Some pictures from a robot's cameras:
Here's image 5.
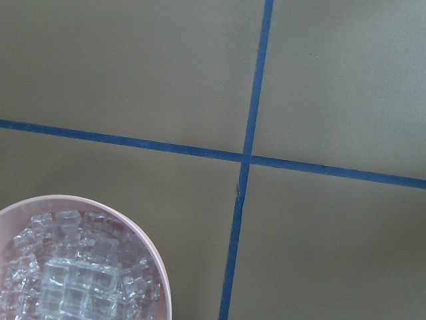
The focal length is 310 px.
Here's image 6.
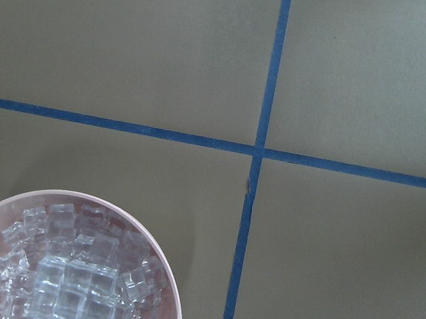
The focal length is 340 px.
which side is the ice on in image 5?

left

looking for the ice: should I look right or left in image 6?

left

